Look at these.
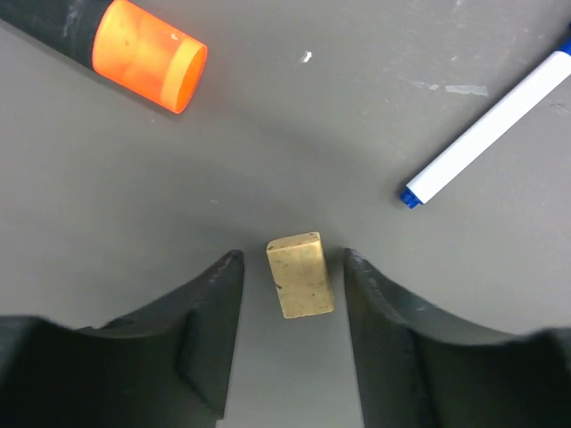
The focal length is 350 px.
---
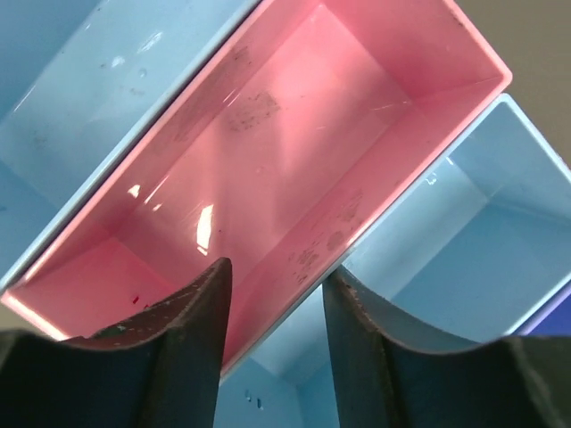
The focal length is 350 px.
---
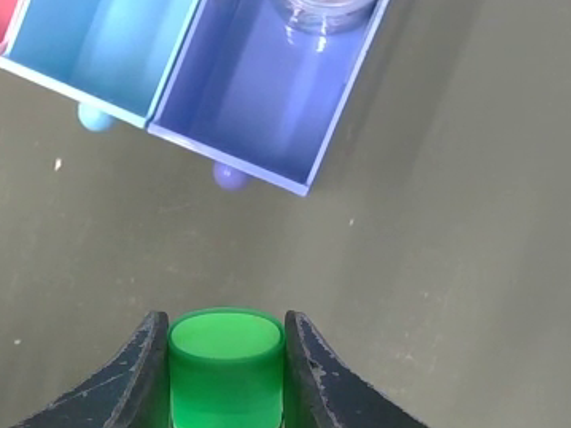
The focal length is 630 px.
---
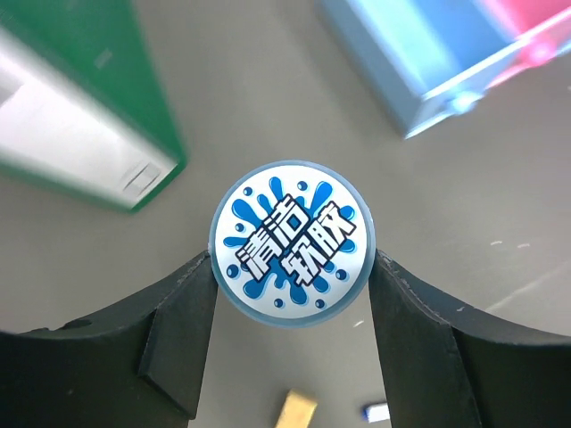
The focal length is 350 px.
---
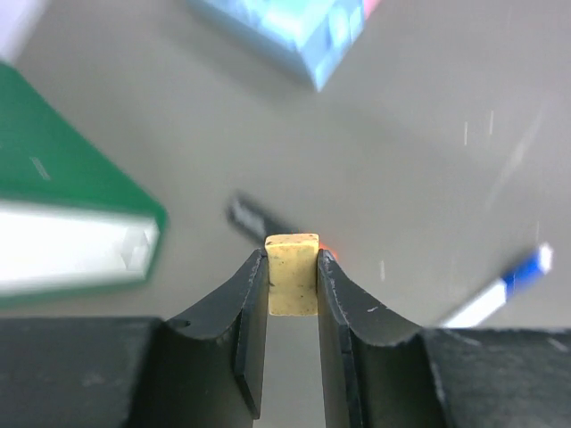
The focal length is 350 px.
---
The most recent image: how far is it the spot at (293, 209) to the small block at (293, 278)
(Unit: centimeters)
17.3

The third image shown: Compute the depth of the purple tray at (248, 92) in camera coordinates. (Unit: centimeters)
33.9

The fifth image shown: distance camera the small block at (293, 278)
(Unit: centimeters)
13.9

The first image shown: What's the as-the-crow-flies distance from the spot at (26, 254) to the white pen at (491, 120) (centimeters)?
20.8

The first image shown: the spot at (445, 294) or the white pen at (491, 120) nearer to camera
white pen at (491, 120)

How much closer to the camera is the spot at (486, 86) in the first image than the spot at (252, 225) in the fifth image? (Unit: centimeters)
17.8

